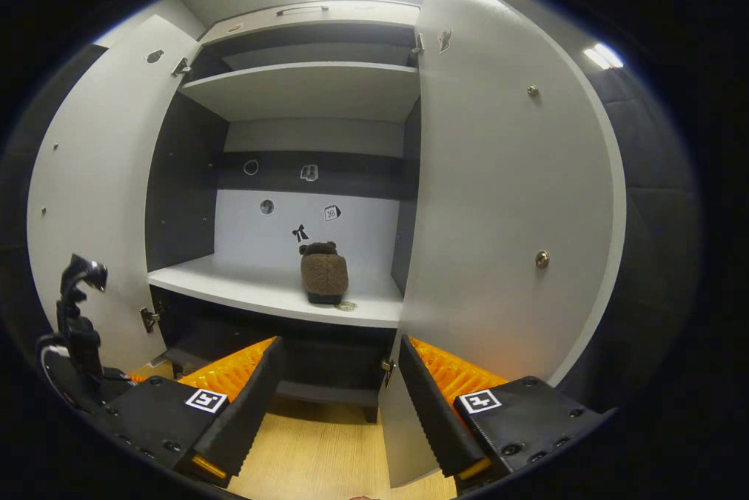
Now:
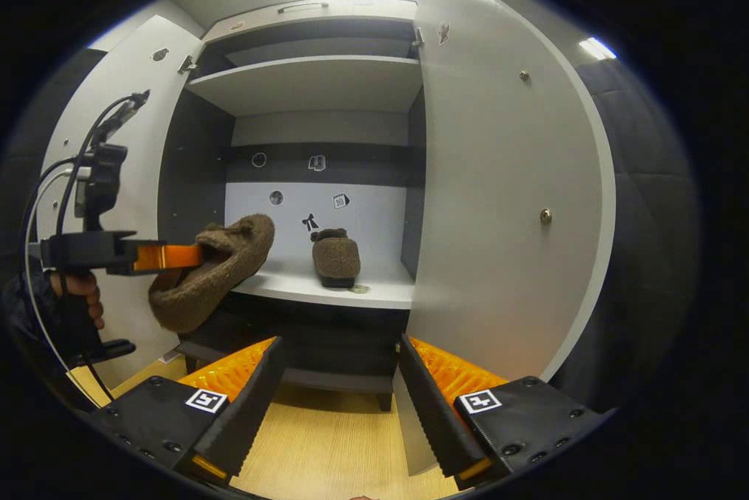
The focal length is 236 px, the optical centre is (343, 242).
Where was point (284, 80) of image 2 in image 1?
[279, 86]
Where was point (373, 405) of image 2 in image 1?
[359, 417]
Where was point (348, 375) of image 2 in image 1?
[333, 389]
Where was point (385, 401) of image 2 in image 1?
[370, 413]
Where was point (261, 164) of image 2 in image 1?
[253, 171]
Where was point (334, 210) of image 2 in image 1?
[325, 222]
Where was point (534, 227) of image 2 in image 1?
[529, 265]
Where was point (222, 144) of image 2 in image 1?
[214, 150]
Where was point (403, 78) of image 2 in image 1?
[400, 86]
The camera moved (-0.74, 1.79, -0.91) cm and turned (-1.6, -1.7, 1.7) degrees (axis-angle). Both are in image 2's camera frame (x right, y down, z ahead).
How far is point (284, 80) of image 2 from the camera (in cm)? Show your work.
Same point in image 1: (279, 86)
Lens distortion: too large to triangulate
Depth ≈ 37.3 cm
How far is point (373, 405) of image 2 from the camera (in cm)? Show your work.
Same point in image 1: (359, 417)
Lens distortion: too large to triangulate
Depth ≈ 39.1 cm
